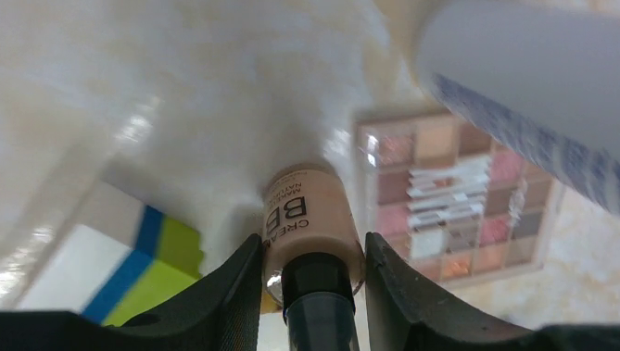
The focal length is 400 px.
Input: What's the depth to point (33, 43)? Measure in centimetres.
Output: 13.5 centimetres
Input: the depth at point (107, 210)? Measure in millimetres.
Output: 150 millimetres
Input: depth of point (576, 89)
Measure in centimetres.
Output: 9.1 centimetres
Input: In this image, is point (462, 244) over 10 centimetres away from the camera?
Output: yes
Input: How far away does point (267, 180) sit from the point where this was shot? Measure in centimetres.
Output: 17.6 centimetres
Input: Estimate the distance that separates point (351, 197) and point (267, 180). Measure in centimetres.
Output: 4.1 centimetres
